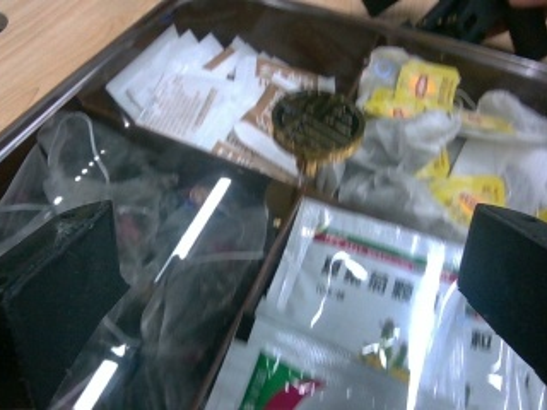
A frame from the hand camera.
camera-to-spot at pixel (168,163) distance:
0.178 m
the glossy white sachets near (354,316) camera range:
0.137 m
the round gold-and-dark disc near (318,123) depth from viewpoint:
0.127 m
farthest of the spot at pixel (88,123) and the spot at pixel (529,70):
The spot at pixel (529,70)
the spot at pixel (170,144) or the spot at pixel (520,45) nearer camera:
The spot at pixel (170,144)
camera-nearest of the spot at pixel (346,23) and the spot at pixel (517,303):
The spot at pixel (517,303)
